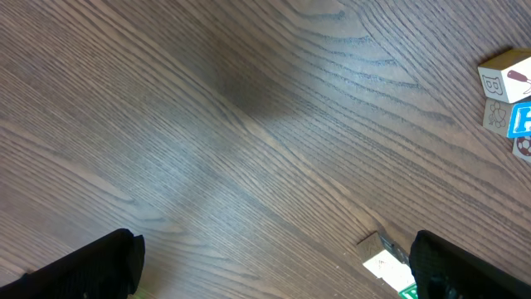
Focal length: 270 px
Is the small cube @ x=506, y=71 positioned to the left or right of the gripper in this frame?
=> Right
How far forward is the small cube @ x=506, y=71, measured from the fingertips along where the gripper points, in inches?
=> 5.6 inches
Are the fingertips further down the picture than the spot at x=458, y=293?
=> No
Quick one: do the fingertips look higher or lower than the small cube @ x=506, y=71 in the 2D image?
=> Lower
